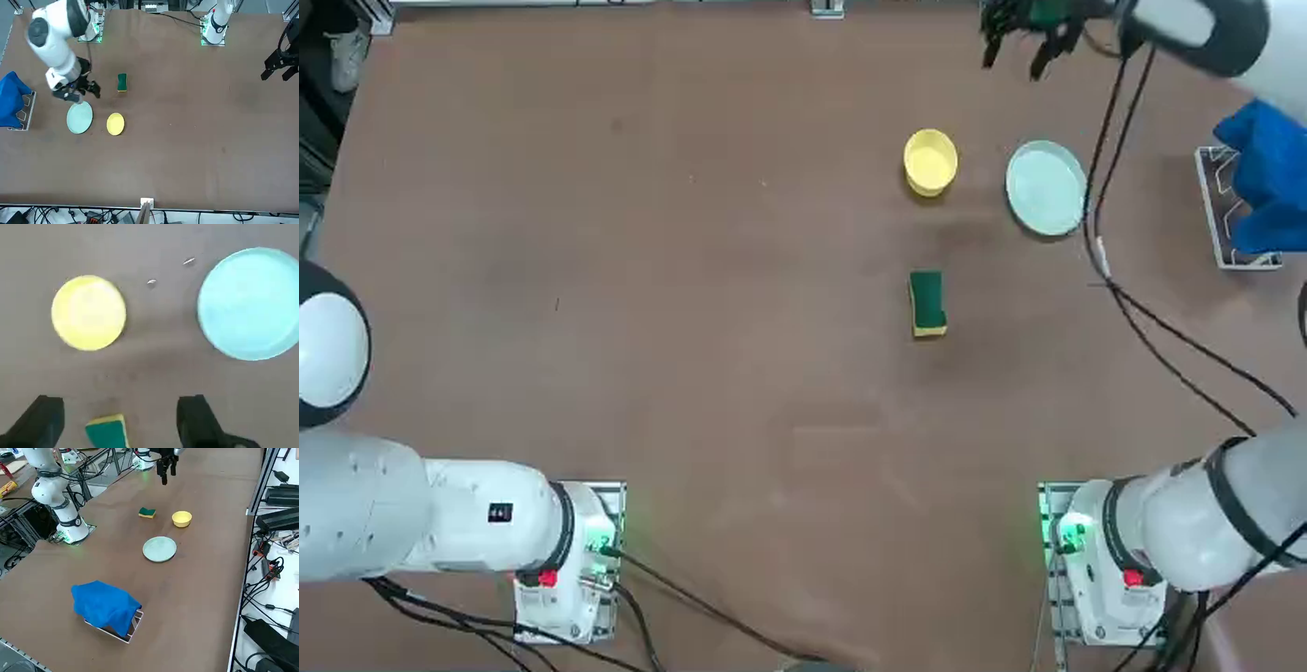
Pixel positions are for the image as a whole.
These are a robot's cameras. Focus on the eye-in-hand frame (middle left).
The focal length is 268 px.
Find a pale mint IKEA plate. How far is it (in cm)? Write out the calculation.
Position in the image: (256, 302)
Opposite edges: (256, 247), (256, 360)
Size in the image = 360 − 247 = 113 px
Real size ≈ 18.6 cm
Distance from the camera = focal length × real size / size in the image = 268 × 18.6 / 113 = 44.1 cm
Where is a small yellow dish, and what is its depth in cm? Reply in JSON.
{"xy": [88, 312], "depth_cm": 46.4}
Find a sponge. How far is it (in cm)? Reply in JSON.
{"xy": [110, 444], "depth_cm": 47.0}
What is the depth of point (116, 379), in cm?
48.6
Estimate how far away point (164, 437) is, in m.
0.495
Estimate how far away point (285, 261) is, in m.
0.424
